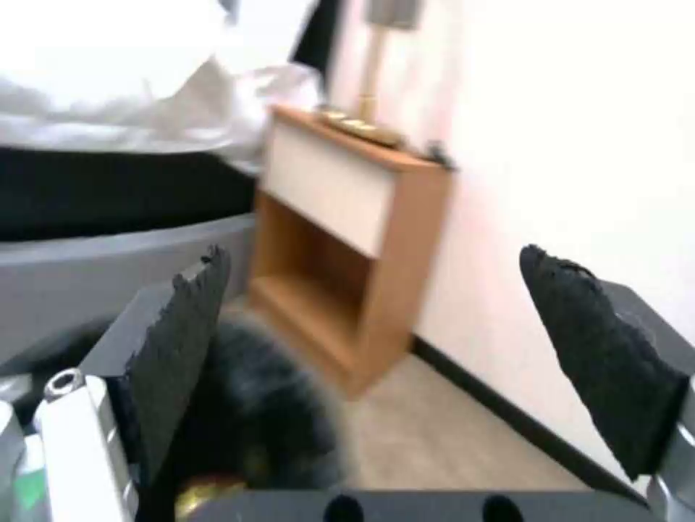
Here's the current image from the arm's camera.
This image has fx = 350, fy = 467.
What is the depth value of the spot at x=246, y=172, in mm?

~956 mm.

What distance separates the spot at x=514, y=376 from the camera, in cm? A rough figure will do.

~90 cm.

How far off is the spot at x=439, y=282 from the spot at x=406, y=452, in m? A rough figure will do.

~0.39 m.

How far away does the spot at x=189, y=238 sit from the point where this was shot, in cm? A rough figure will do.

~83 cm.

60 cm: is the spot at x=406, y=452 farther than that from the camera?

Yes.

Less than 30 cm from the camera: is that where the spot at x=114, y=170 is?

No.

